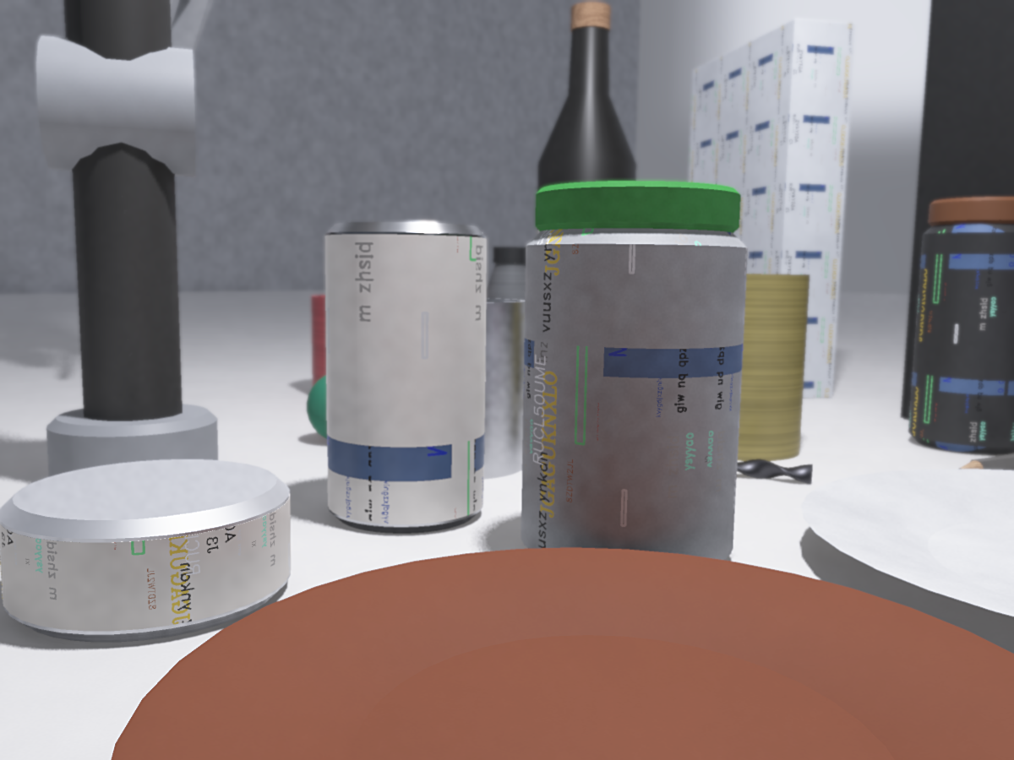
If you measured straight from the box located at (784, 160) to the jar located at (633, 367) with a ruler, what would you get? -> 49.9 centimeters
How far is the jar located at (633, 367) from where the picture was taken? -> 27.8 centimeters
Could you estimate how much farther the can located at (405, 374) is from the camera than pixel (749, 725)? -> 13.8 centimeters
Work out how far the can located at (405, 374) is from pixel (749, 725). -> 18.5 centimeters
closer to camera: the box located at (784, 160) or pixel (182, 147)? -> Pixel (182, 147)
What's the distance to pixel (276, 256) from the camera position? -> 359.8 centimeters
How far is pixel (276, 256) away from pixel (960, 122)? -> 328.1 centimeters
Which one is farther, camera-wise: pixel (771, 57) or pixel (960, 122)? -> Pixel (771, 57)
